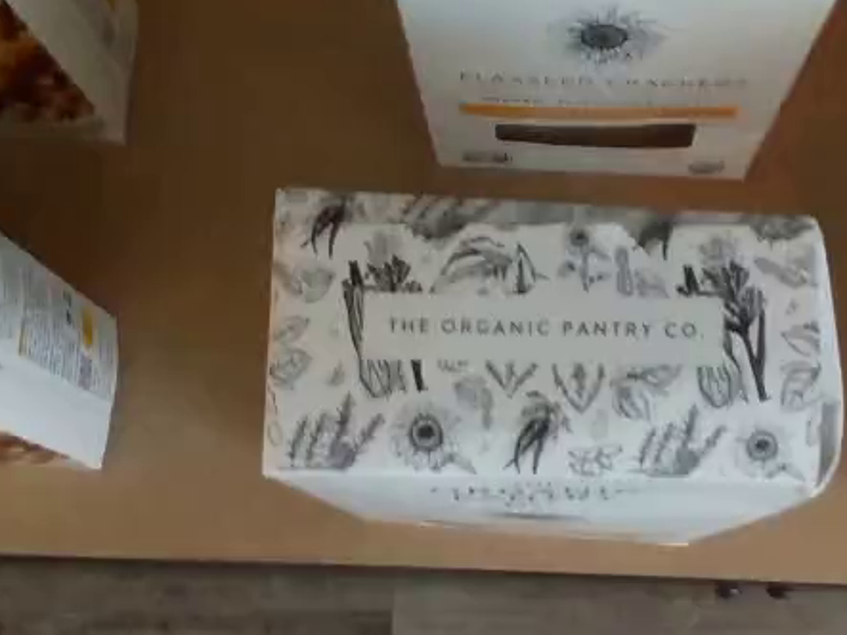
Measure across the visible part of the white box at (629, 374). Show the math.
Real size ≈ 12.2 cm
Endpoints: (271, 352), (841, 387)
Size in pixels = sqrt((841 - 271)^2 + (387 - 352)^2) = 571 px
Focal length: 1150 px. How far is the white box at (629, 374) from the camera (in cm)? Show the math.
Distance from the camera = focal length * real size / size in pixels = 1150 * 12.2 / 571 = 24.6 cm
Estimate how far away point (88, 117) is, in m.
0.428
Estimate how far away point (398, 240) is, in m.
0.251
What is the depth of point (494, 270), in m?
0.247
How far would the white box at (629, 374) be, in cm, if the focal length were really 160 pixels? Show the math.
Distance from the camera = focal length * real size / size in pixels = 160 * 12.2 / 571 = 3.4 cm
